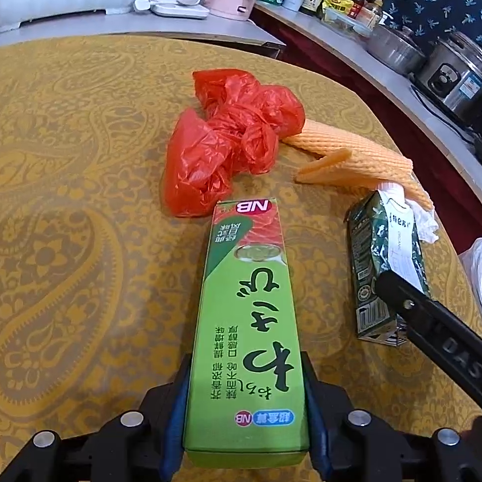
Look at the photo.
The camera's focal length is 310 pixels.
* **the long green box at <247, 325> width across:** 1.5 in.
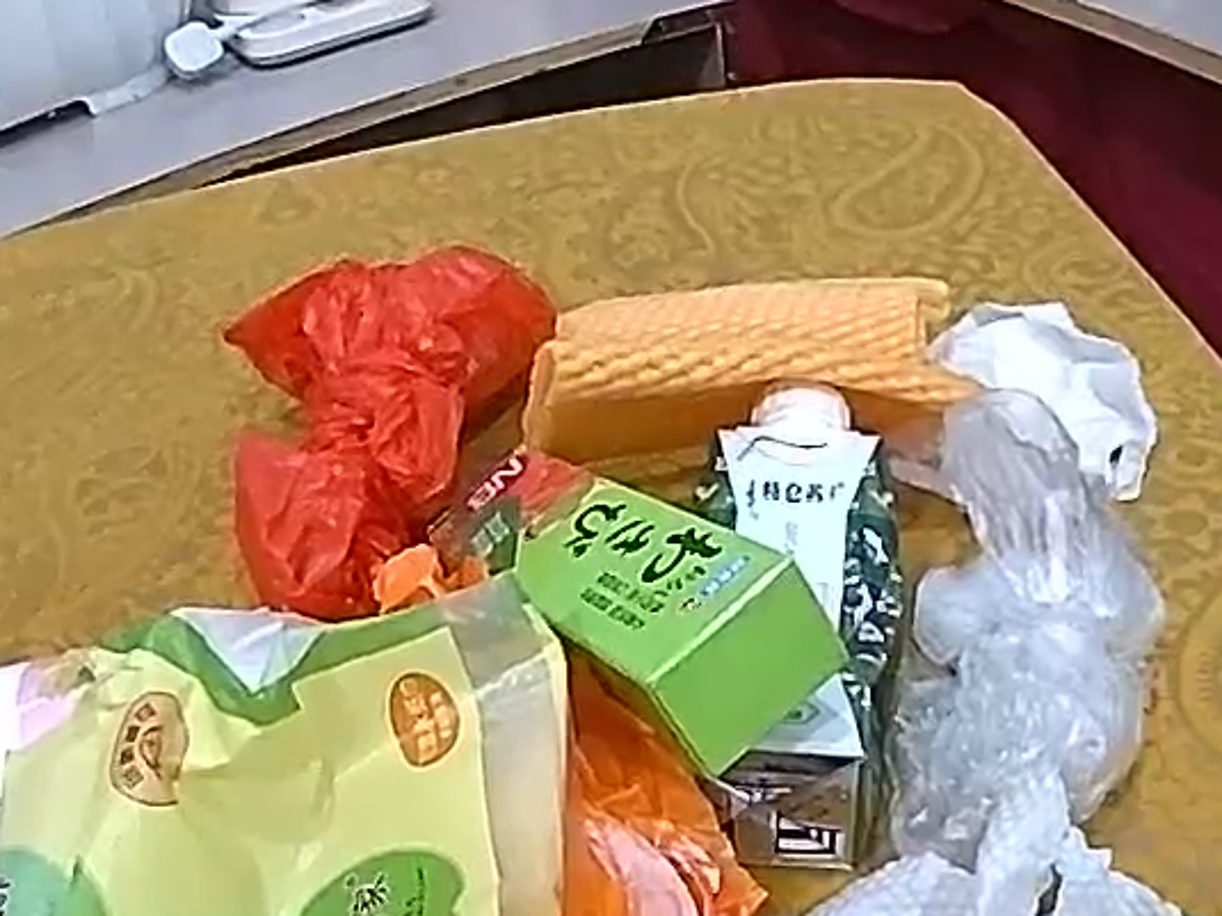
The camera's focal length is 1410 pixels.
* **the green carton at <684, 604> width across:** 1.6 in.
